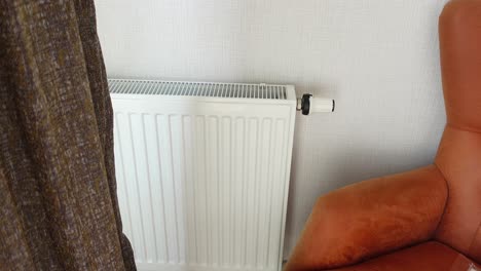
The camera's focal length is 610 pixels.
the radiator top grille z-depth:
5 ft
